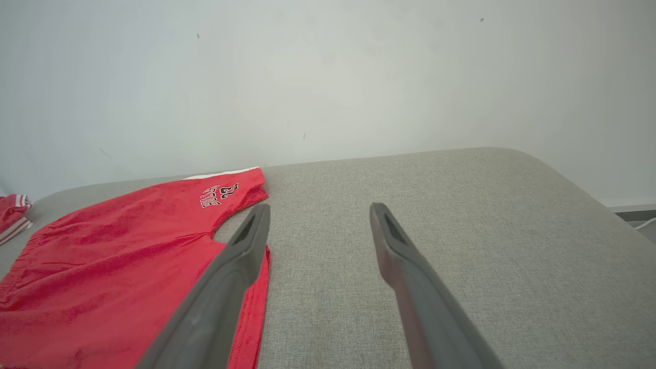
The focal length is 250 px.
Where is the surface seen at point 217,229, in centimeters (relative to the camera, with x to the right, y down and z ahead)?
(-13.2, 5.6, 30.5)

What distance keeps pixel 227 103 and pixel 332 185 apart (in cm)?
34.9

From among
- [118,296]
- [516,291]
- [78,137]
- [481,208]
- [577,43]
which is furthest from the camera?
[78,137]

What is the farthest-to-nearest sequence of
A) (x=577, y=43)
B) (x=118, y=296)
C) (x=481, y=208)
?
(x=577, y=43), (x=481, y=208), (x=118, y=296)

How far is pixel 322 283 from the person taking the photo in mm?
229

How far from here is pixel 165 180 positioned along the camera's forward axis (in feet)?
1.54

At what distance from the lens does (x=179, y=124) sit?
591 mm

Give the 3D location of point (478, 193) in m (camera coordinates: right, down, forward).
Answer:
(0.191, 0.013, 0.312)

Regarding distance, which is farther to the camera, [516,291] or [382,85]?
[382,85]

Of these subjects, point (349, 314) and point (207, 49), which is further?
point (207, 49)

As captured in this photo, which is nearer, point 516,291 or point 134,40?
point 516,291

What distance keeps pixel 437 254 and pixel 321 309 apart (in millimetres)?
120

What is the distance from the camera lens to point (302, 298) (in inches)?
8.64

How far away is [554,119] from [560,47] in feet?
0.46

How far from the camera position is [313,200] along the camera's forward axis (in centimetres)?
33.6

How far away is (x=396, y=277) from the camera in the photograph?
0.253ft

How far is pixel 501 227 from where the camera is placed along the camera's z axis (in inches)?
10.21

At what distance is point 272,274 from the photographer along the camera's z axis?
0.794ft

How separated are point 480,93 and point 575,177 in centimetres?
33.0

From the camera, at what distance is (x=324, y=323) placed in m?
0.20

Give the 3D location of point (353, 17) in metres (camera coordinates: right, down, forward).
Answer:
(0.050, -0.305, 0.456)

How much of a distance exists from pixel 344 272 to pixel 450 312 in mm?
183

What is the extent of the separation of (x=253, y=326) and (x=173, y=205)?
0.769 ft
